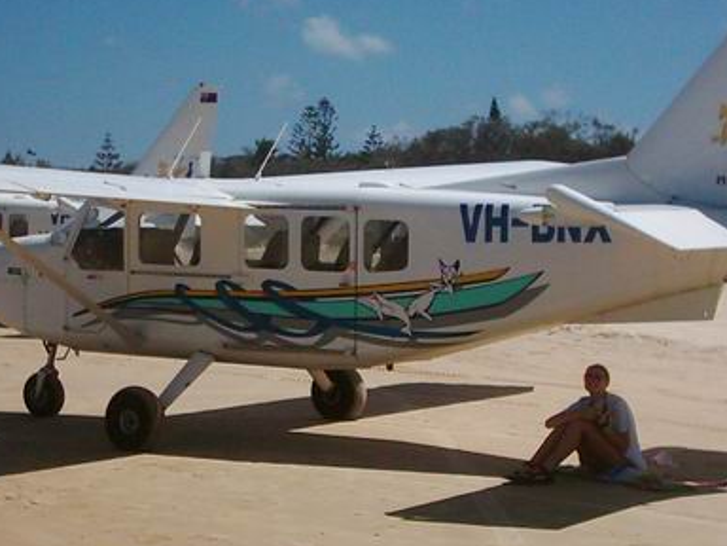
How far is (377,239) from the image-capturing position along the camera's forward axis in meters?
11.0

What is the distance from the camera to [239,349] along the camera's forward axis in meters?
11.6

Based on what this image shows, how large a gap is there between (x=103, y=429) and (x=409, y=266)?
3.61m

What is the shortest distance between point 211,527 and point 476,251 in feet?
12.0

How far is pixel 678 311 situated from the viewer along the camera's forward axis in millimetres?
10328

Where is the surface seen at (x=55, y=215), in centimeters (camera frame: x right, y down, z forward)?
(-516, -96, 2126)

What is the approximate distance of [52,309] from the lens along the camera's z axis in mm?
12414

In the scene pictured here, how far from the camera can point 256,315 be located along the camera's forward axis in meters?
11.4

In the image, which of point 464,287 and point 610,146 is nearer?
point 464,287

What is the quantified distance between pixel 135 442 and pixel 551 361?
834 cm

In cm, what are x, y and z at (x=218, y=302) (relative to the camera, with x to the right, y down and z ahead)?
(-133, 27, 1162)

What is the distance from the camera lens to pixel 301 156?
7106 centimetres

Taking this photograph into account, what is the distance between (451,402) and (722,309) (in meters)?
11.9

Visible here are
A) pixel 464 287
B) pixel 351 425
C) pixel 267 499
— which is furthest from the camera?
pixel 351 425

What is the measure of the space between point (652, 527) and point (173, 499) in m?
3.34

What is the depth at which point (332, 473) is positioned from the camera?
10.2 metres

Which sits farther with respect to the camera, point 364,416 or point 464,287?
point 364,416

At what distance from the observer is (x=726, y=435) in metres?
12.0

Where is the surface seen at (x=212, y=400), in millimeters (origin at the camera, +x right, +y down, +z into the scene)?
(-1680, 1428, 14112)

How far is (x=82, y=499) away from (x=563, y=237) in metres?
4.34

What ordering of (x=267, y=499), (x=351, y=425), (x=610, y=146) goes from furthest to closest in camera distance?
(x=610, y=146)
(x=351, y=425)
(x=267, y=499)

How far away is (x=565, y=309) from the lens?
10.4m

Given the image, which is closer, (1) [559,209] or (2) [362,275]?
(1) [559,209]
